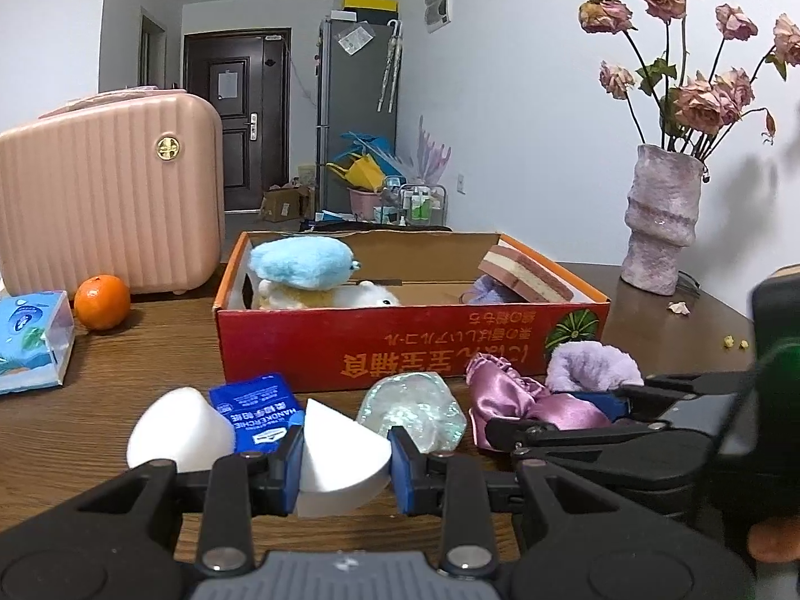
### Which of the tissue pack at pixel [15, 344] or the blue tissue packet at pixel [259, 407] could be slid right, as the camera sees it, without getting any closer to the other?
the blue tissue packet

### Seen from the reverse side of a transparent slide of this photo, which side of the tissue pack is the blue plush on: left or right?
left

